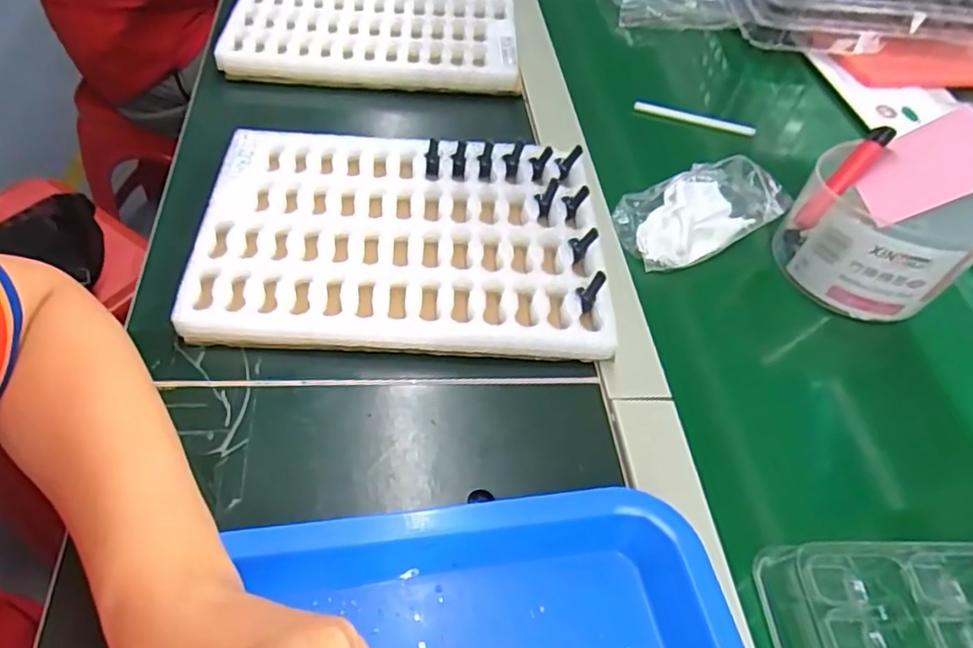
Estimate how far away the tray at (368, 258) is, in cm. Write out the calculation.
Endpoints: (196, 236), (603, 253)
Real size: about 29.0 cm
Apparent size = sqrt((603 - 196)^2 + (253 - 236)^2) = 407 px
Focal length: about 640 px
Depth = focal length * real size / apparent size = 640 * 29.0 / 407 = 45.6 cm
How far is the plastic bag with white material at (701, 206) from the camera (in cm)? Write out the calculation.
Endpoints: (622, 247), (776, 181)
Real size: about 12.7 cm
Apparent size = sqrt((776 - 622)^2 + (247 - 181)^2) = 168 px
Depth = focal length * real size / apparent size = 640 * 12.7 / 168 = 48.4 cm
